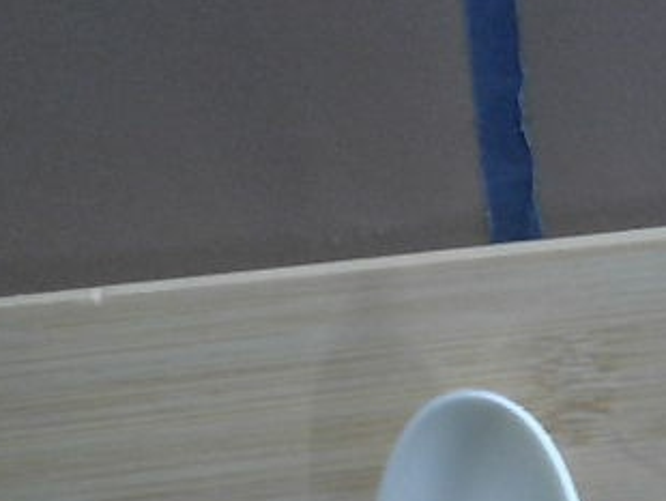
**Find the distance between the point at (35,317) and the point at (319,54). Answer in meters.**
The vector from the point at (35,317) to the point at (319,54) has a length of 0.068 m.

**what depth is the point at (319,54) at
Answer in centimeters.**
Seen from the camera, the point at (319,54) lies at a depth of 18.5 cm.

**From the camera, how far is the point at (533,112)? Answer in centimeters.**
The distance from the camera to the point at (533,112) is 18.2 cm.

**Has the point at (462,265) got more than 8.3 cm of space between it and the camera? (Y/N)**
Y

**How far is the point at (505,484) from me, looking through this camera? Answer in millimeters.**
The depth of the point at (505,484) is 151 mm.

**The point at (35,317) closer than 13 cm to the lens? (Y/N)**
N

